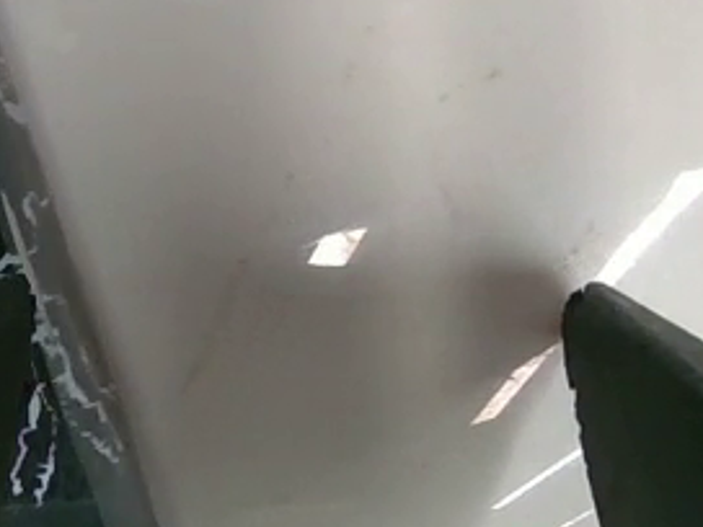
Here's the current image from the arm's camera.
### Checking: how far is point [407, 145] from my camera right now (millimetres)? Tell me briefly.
The camera is 139 millimeters from point [407, 145].

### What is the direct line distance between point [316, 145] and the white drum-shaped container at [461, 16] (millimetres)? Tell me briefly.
My estimate is 29 millimeters.

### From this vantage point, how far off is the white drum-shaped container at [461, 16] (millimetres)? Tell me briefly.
It's roughly 143 millimeters from the lens.

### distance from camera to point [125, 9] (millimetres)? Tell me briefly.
Maybe 128 millimeters.

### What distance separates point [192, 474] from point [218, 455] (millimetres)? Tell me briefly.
Estimated: 4 millimeters.

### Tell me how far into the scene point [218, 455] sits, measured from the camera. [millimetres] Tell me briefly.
I'd say 133 millimeters.

